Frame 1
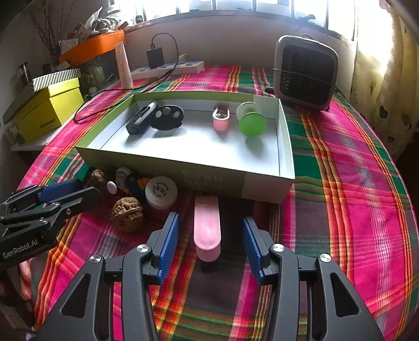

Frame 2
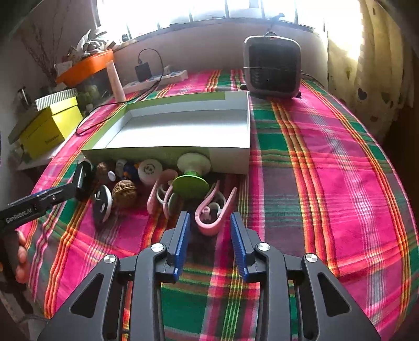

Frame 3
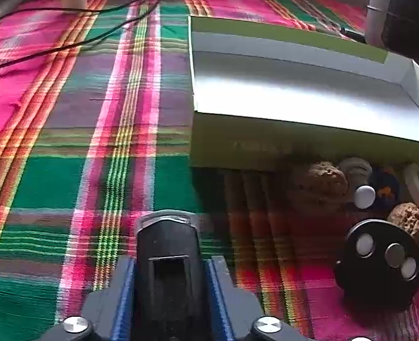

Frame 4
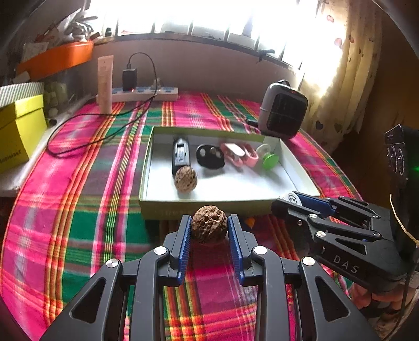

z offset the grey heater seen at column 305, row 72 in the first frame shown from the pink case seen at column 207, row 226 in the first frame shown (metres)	0.103
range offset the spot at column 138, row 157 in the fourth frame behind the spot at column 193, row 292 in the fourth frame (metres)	0.108
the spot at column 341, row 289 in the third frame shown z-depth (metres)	0.129
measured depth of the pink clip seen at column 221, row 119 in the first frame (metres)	0.202
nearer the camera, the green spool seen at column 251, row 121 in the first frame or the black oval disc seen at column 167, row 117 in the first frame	green spool
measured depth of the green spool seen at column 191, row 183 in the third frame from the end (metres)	0.139
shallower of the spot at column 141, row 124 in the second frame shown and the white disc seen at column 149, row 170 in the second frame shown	white disc seen at column 149, row 170 in the second frame shown
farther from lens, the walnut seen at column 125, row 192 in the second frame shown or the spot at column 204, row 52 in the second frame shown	spot at column 204, row 52 in the second frame shown
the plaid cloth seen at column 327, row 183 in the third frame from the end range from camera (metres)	0.141
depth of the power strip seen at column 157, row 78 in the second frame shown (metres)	0.452
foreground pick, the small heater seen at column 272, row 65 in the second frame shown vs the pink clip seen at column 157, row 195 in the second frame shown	pink clip
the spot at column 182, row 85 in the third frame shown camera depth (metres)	0.224
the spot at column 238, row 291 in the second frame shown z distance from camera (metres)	0.094
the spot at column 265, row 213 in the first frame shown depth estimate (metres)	0.132
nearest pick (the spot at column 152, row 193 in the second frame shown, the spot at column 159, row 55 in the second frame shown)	spot at column 152, row 193 in the second frame shown
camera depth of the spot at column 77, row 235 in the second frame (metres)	0.137
